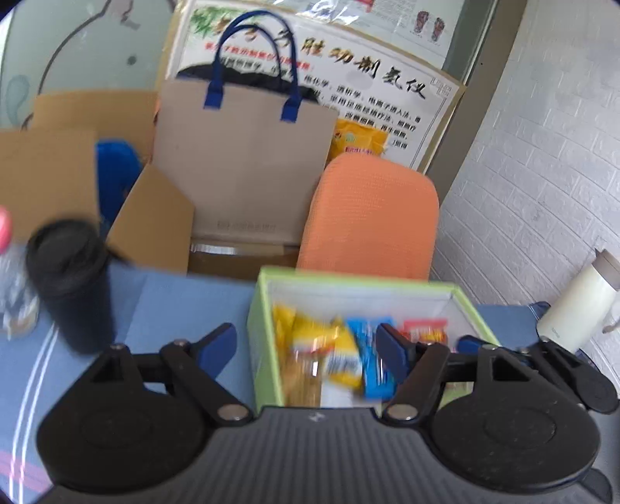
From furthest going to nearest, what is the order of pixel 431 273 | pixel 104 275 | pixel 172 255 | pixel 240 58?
pixel 431 273 → pixel 240 58 → pixel 172 255 → pixel 104 275

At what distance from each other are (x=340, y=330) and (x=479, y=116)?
1028 mm

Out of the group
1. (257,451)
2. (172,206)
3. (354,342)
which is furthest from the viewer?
(172,206)

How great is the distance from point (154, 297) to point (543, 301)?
89.5 cm

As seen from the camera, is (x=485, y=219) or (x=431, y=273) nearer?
(x=485, y=219)

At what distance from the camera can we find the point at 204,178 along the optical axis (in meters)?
0.62

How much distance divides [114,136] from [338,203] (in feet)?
1.76

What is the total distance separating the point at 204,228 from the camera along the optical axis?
2.247ft

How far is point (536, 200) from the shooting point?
676mm

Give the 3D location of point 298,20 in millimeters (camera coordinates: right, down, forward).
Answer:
(-62, -693, 627)

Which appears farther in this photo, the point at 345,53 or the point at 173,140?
the point at 345,53

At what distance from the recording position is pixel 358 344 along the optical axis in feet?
0.99

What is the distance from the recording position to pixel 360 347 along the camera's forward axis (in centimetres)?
29.8

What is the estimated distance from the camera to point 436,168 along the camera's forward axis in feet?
3.33

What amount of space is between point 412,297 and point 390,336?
0.847 feet

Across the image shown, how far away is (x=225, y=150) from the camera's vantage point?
60.3 centimetres

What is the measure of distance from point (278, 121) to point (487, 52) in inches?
33.06

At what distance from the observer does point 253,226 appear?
0.73 meters

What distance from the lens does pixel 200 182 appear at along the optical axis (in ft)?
2.04

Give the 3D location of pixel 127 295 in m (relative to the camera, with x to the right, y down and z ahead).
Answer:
(-0.234, 0.044, 0.294)

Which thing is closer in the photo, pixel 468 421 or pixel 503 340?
pixel 468 421

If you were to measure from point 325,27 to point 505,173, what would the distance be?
0.74 metres

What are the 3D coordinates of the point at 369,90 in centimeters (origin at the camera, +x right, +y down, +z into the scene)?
(15.9, -53.3, 79.7)
